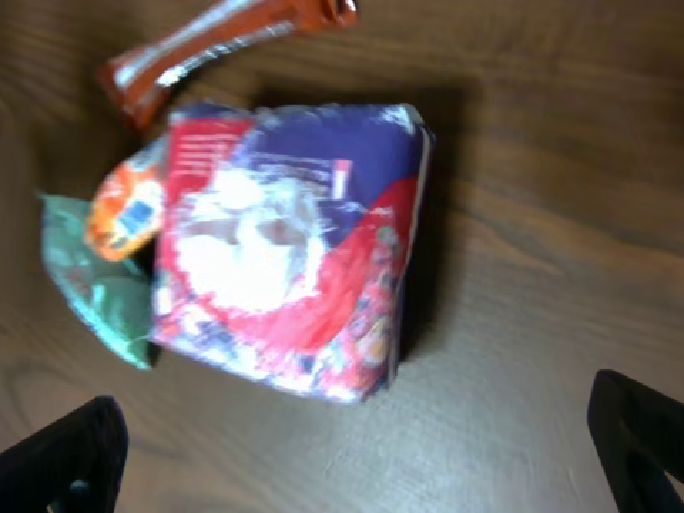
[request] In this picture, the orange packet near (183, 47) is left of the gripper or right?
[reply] Left
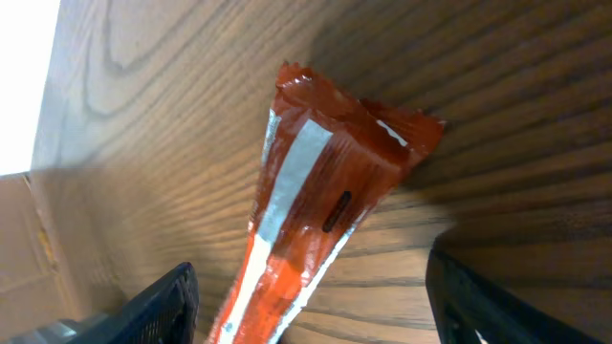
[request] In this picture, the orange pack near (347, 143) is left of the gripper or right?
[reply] Right
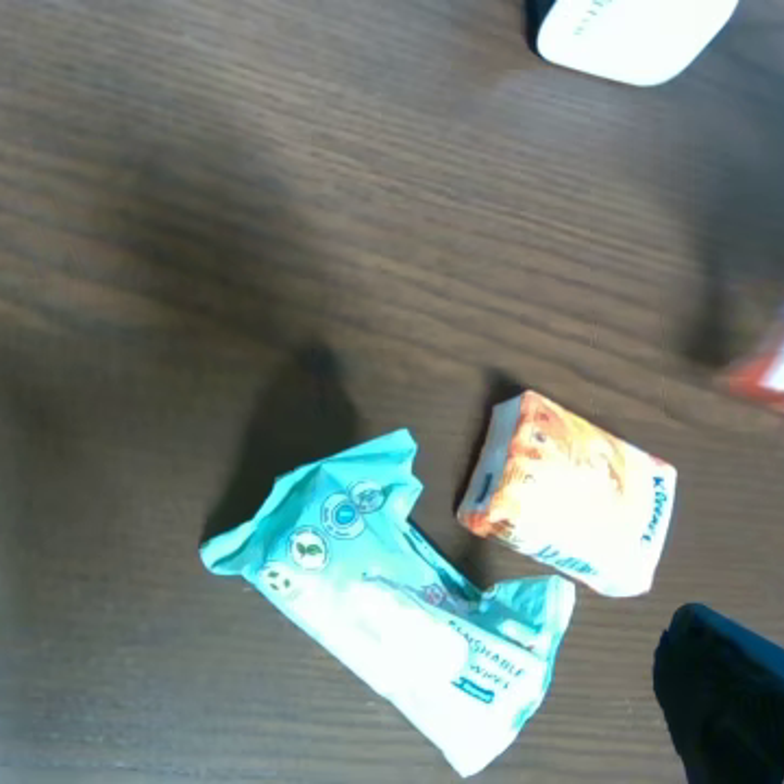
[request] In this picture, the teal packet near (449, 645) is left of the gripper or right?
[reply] Right
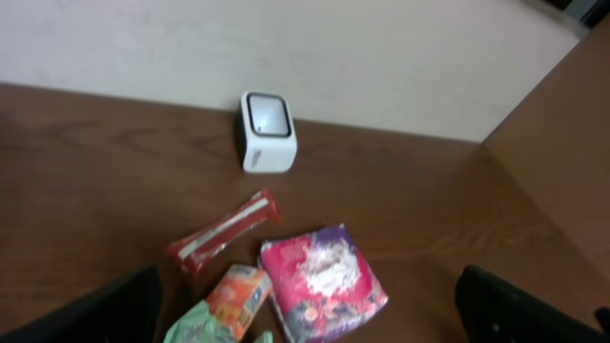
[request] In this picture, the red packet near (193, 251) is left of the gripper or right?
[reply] Left
